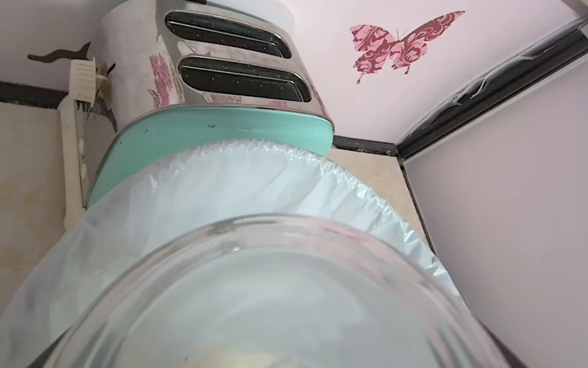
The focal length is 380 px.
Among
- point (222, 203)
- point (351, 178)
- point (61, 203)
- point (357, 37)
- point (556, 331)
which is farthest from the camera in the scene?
point (556, 331)

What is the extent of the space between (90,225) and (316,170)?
0.14m

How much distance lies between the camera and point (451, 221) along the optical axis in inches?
33.51

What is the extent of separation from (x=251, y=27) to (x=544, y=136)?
58.8 cm

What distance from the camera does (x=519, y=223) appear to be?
2.461 ft

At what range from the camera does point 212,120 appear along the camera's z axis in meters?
0.32

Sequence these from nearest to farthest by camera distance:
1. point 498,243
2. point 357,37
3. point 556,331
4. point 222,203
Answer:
point 222,203
point 357,37
point 556,331
point 498,243

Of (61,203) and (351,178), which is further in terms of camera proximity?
(61,203)

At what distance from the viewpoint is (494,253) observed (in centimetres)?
78.6

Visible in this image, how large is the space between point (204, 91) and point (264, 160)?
0.14m

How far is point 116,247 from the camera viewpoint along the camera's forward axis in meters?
0.16

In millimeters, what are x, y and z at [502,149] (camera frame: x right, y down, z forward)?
(405, -69, 770)

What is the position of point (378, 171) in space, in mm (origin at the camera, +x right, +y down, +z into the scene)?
(169, -31, 791)

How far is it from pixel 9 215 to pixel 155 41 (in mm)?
212

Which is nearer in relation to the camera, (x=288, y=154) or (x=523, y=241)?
(x=288, y=154)

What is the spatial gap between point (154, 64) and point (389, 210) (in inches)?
8.72

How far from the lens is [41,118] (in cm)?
40.1

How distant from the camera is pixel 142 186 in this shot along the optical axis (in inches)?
6.45

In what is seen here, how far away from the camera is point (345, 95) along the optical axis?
0.69 metres

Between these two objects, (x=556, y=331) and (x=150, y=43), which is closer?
(x=150, y=43)

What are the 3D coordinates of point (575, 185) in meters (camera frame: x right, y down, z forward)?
(0.475, -0.003, 0.684)

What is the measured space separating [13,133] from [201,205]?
1.022 ft

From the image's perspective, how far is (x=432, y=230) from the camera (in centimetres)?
88.2
